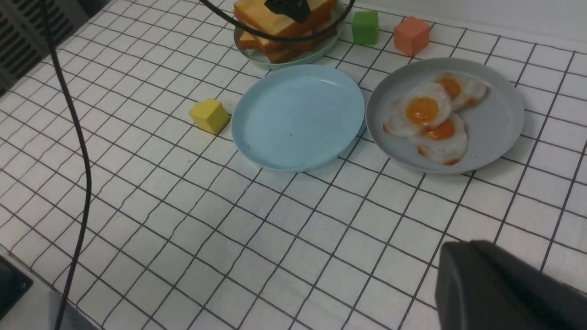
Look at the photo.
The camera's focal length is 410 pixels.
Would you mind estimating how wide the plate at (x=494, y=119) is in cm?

18.9

